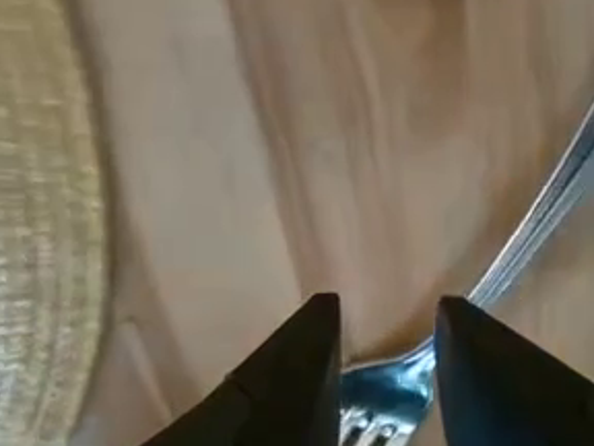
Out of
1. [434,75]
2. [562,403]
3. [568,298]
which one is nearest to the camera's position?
[562,403]

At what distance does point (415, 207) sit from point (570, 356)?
0.185 feet

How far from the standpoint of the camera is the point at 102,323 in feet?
0.534

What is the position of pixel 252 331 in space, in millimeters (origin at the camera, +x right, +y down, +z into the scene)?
(-10, 26, 162)

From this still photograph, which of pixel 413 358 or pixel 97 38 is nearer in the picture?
pixel 97 38

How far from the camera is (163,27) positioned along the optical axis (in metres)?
0.131

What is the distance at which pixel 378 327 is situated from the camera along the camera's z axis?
159 mm

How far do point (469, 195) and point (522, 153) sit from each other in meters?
0.014

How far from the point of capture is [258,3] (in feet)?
0.418

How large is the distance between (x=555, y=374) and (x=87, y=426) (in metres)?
0.137

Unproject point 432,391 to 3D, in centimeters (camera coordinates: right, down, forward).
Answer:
(3.4, 4.2, 16.5)

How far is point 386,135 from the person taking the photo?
137mm

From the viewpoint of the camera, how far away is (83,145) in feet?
0.468

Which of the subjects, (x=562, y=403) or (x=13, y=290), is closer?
(x=562, y=403)

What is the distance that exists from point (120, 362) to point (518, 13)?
0.399ft

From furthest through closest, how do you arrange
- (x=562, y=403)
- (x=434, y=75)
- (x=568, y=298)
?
(x=568, y=298) → (x=434, y=75) → (x=562, y=403)

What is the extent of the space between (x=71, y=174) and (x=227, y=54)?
0.142 ft

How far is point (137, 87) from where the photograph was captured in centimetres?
13.7

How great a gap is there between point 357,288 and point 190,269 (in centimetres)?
3.9

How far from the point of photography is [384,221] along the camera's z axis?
146 millimetres

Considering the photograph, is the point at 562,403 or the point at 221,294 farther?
the point at 221,294

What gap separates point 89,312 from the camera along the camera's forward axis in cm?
16.1

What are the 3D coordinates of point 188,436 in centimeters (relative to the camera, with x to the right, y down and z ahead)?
(-1.0, 2.0, 6.2)
